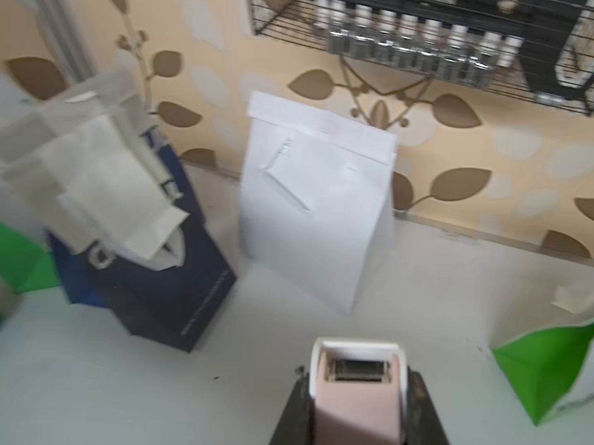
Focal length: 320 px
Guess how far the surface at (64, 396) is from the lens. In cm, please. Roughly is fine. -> 46 cm
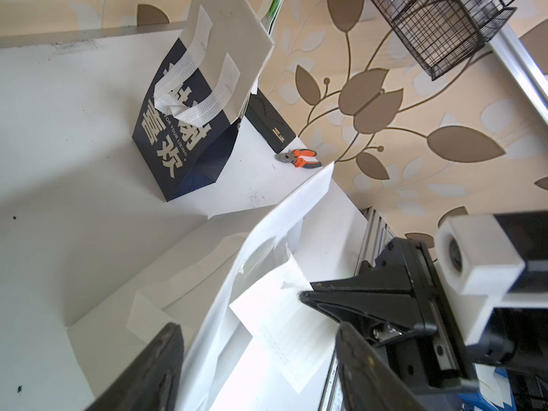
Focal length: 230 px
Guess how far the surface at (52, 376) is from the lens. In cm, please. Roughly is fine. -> 22 cm
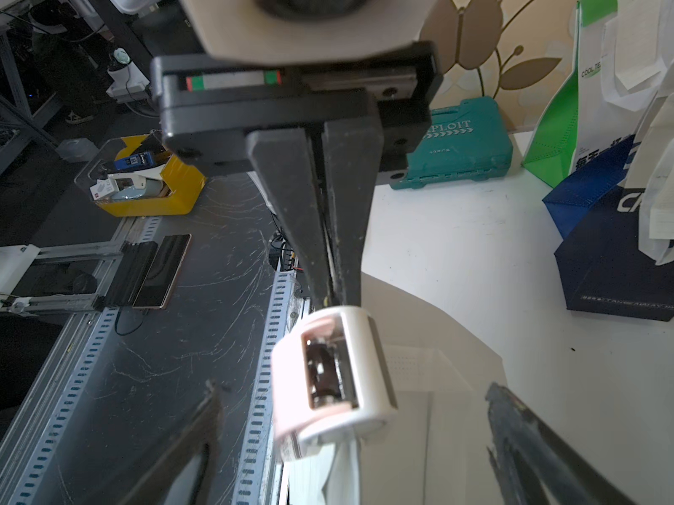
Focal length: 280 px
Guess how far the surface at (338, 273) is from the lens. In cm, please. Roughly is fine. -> 12 cm
